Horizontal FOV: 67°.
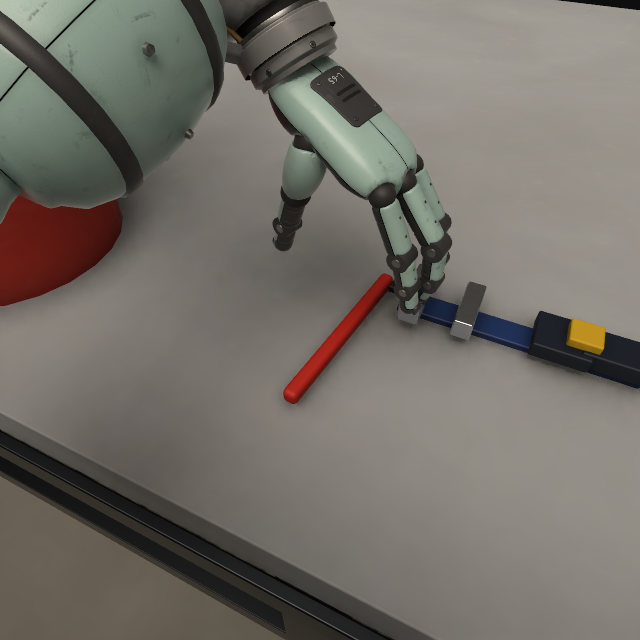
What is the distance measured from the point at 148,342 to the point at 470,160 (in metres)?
0.510

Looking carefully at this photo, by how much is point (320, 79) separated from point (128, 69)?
12.4 cm

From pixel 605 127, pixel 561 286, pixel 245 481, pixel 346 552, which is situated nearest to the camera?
pixel 346 552

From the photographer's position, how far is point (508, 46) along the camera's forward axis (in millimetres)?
1028

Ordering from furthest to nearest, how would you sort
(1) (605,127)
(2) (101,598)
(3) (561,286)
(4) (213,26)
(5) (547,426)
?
(2) (101,598) → (1) (605,127) → (3) (561,286) → (5) (547,426) → (4) (213,26)

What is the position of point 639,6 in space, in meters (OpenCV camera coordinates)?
(2.341, -2.297, 3.534)

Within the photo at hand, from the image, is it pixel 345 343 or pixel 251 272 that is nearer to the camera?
pixel 345 343

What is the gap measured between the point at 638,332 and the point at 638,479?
16.3 centimetres

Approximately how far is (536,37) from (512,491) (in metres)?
1.095

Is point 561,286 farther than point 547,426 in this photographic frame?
Yes

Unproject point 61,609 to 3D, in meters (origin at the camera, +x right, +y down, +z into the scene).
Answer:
(-0.558, 0.625, 1.041)

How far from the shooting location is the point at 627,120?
78.4 centimetres

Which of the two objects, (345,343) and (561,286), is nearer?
(345,343)

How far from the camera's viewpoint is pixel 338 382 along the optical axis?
41.8 centimetres

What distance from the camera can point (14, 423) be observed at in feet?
1.302

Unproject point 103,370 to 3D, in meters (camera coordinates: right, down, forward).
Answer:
(-0.191, 0.044, 0.424)

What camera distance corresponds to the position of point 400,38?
105.7cm

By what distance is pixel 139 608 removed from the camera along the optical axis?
3.423 feet

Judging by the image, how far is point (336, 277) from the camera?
0.512 metres

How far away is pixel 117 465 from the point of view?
0.363 meters

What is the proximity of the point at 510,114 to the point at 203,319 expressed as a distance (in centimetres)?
63.6

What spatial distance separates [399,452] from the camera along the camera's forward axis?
37.3 cm

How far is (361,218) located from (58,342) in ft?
1.166
